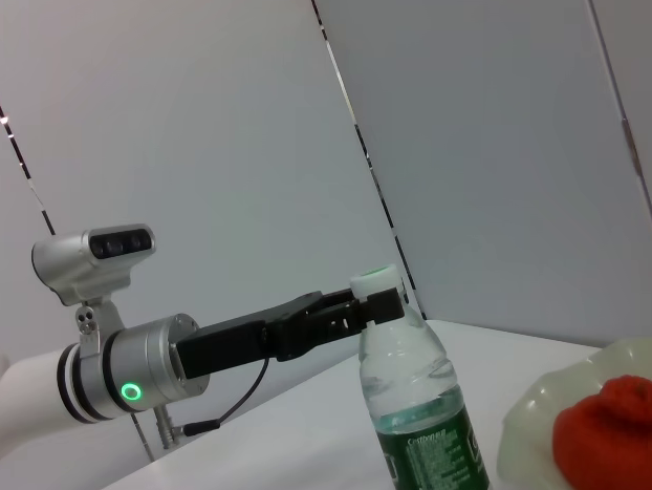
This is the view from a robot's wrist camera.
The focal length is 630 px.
sensor-to-point x=153, y=190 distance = 30.3 inches
nearer the camera, point x=609, y=169 or point x=276, y=79 = Point x=609, y=169
less depth (point x=139, y=56 vs point x=507, y=20) = Point x=507, y=20
point x=501, y=6/point x=388, y=405 closer to camera = Point x=388, y=405
3D dist point x=507, y=20 to point x=609, y=169 = 6.3 inches
